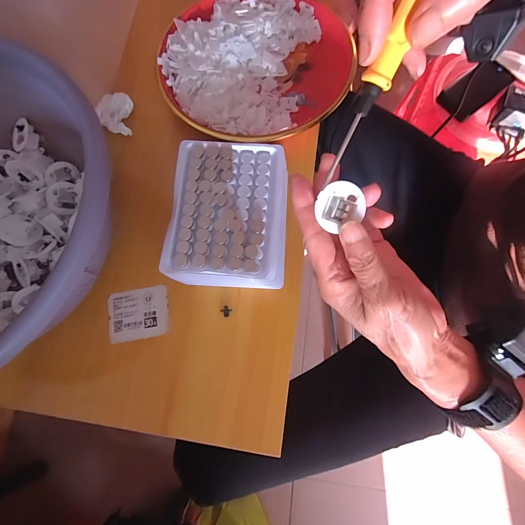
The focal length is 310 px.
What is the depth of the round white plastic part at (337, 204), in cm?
20.3
